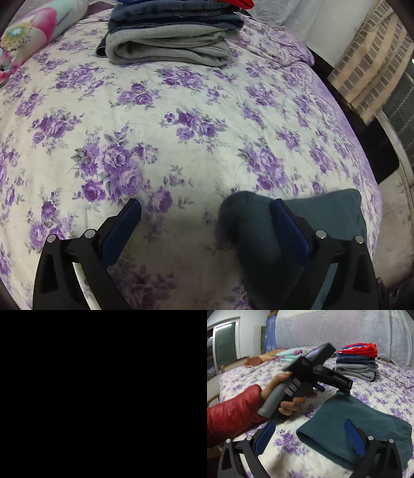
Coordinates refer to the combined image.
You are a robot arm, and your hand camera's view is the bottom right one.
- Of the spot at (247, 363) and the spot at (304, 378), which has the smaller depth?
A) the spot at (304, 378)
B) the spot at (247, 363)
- A
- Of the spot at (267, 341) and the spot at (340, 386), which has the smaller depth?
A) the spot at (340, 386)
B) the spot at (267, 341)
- A
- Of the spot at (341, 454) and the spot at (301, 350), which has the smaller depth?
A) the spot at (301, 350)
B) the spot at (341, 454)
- B
